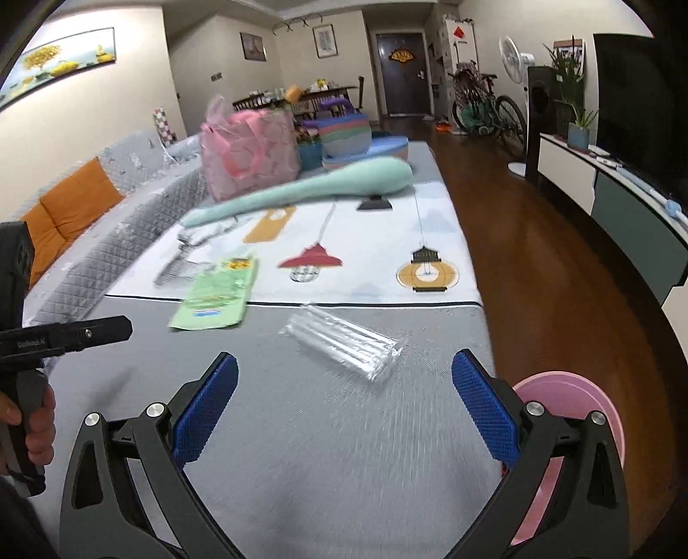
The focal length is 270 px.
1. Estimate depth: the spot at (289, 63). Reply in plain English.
Roughly 334.4 cm.
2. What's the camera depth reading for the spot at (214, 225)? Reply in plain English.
Close to 45.6 cm.
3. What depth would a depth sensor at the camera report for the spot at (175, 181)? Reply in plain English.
Approximately 106.0 cm.
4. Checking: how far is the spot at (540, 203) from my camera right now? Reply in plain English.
About 120.3 cm.
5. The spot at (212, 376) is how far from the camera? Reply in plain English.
The camera is 8.5 cm from the spot at (212, 376).
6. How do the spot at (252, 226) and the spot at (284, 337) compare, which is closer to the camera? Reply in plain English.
Closer: the spot at (284, 337)
